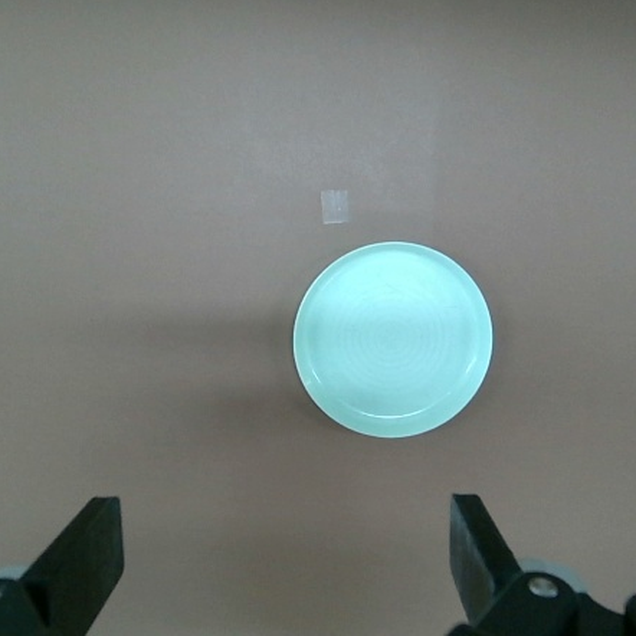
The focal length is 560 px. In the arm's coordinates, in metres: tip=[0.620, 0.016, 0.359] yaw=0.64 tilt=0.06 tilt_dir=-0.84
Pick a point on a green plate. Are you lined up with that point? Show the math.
Green plate: at (393, 340)
Where the gripper would land: (308, 307)
Gap right in the image ≈ 0.080 m
Gap up in the image ≈ -0.033 m
Image right, in the arm's axes = (cos(yaw), sin(yaw)) = (cos(0.64), sin(0.64)) = (0.802, 0.597)
Image up, in the arm's axes = (-sin(yaw), cos(yaw)) = (-0.597, 0.802)
Move = gap right × image right + gap up × image up = 0.080 × (0.802, 0.597) + (-0.033) × (-0.597, 0.802) = (0.084, 0.021) m
New position = tip + move = (0.620, 0.016) + (0.084, 0.021) = (0.704, 0.037) m
Distance to move = √(0.084² + 0.021²) = 0.087 m
Lined up (within 0.02 m)? 0.087 ≥ 0.02, so no
